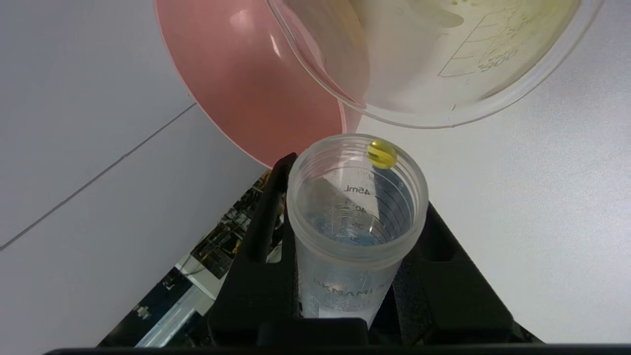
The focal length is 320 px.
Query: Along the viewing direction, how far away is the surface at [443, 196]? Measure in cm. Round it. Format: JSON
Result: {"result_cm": 27}
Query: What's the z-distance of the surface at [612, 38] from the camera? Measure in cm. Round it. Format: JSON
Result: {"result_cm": 14}
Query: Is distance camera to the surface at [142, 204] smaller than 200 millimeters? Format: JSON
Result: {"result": false}
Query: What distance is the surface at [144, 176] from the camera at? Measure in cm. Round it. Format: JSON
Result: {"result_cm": 39}
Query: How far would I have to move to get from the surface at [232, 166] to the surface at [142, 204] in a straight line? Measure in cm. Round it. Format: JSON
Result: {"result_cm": 20}
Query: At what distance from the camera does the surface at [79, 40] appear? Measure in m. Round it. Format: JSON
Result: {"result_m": 0.23}
